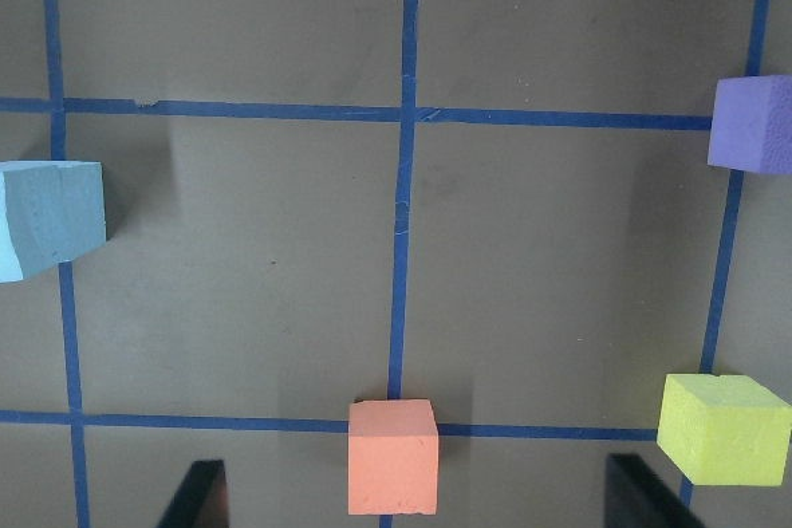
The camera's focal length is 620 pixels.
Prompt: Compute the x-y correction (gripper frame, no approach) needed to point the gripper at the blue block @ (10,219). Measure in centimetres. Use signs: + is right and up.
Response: [-20.2, 5.3]

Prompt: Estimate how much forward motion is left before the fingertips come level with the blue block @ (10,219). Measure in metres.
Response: 0.178

